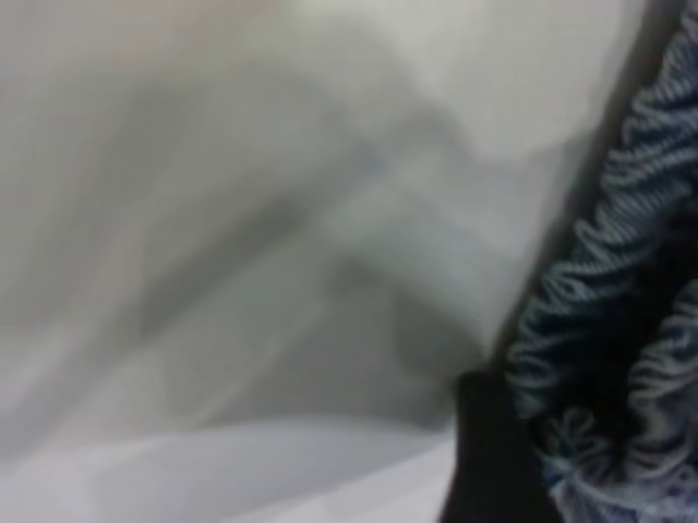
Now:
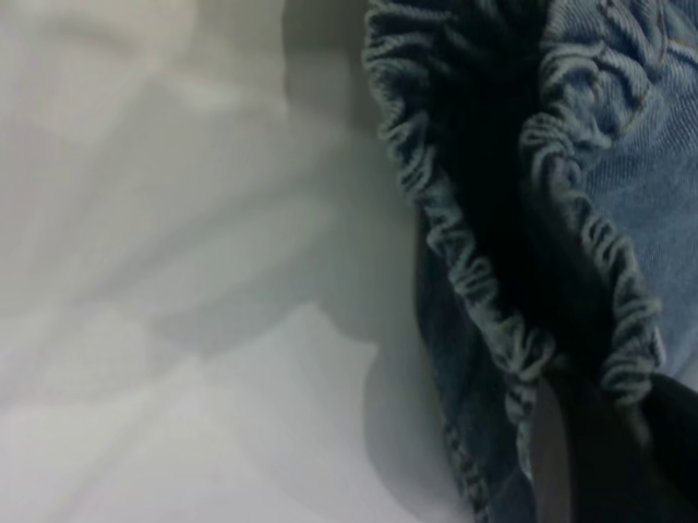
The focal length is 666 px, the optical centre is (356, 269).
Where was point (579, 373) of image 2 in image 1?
moved
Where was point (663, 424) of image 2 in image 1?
on the gripper
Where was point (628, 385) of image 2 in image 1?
on the gripper
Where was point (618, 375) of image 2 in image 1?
moved
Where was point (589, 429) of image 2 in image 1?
on the gripper
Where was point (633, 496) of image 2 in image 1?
on the gripper
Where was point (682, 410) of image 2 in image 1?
on the gripper
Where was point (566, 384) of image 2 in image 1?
on the gripper
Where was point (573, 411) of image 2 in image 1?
on the gripper
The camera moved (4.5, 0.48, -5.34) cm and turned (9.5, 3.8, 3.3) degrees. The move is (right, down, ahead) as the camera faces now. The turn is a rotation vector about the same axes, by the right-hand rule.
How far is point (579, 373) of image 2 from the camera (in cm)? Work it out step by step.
In image 1: it moved, so can't triangulate
Depth by eye ≈ 12.3 cm
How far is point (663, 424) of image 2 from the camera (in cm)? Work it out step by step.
In image 1: it moves with the camera, so can't triangulate
Depth by eye ≈ 10.5 cm
